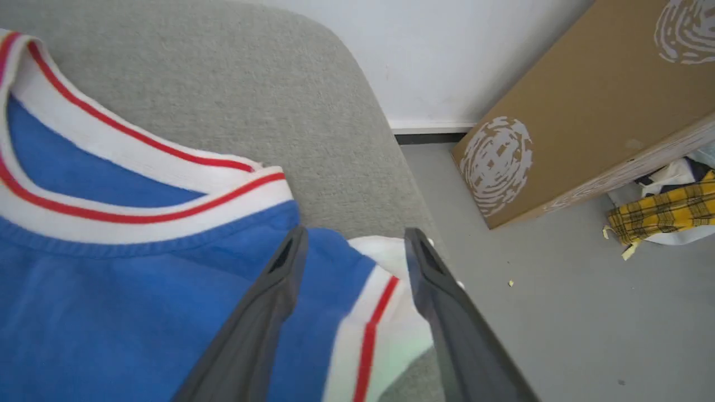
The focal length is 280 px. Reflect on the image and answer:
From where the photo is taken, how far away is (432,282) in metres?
0.084

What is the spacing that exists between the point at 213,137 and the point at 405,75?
448mm

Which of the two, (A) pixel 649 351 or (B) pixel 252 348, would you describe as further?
(A) pixel 649 351

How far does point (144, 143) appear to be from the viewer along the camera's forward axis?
0.147 m

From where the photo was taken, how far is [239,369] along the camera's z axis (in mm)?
60

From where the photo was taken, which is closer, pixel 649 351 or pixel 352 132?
pixel 352 132

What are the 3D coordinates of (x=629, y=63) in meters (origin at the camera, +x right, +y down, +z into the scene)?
(0.423, -0.209, 0.404)

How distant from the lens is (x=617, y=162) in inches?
17.18

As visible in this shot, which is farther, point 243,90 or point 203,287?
point 243,90

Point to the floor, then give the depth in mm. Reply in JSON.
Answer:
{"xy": [558, 335], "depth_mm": 603}

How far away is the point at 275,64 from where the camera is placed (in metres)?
0.230

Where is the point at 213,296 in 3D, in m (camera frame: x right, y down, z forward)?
(-0.057, 0.039, 0.112)

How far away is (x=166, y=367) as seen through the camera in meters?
0.097

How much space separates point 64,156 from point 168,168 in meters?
0.046

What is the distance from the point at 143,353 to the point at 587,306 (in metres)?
0.886

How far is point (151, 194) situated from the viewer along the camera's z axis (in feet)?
0.436

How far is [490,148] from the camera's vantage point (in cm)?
64.9

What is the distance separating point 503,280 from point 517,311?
0.071m
